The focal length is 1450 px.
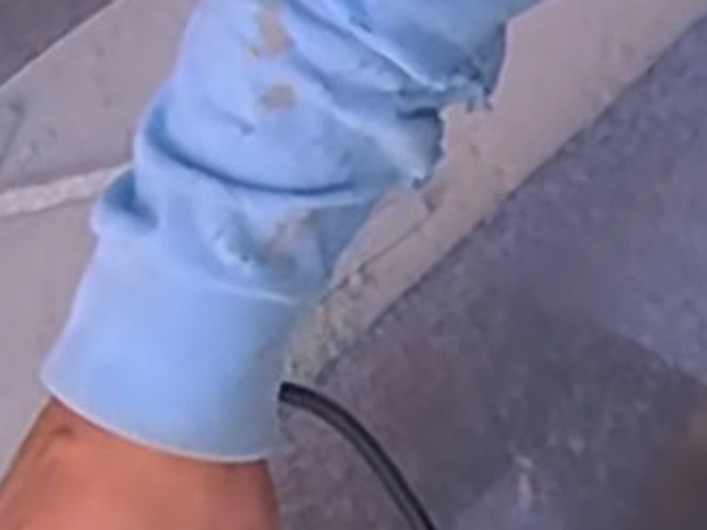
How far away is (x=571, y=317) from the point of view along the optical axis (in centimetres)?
59.7

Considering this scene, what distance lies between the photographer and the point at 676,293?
1.964 ft

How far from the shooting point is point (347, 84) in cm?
37.9

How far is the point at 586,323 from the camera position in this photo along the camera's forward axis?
59.5 centimetres

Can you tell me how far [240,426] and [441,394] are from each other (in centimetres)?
19.5

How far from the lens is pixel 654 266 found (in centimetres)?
60.5

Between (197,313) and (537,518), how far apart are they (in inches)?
8.67

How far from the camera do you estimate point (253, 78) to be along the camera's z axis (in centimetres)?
37.8

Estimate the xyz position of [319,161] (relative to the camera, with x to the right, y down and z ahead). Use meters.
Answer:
(-0.009, -0.027, 0.384)

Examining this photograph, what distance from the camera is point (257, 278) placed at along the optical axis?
385 mm

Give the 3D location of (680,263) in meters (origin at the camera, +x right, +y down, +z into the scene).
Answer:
(0.138, 0.000, 0.604)

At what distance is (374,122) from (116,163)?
0.30 metres

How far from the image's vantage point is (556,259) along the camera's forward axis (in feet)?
2.00

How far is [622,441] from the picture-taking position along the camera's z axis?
0.57 meters

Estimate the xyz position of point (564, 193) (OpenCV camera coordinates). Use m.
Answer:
(0.091, -0.031, 0.621)
